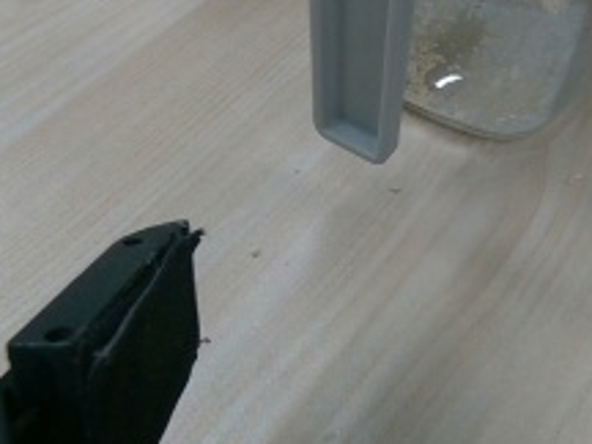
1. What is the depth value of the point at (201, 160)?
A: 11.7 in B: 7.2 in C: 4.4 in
B: 7.2 in
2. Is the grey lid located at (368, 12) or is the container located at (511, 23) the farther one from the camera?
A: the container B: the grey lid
A: the container
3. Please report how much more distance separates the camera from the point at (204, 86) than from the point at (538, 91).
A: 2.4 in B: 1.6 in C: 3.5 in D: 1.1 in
B: 1.6 in
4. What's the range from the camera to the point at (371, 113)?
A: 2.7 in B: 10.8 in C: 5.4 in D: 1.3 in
C: 5.4 in
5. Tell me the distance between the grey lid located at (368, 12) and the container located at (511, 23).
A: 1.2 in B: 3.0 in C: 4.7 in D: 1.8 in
D: 1.8 in
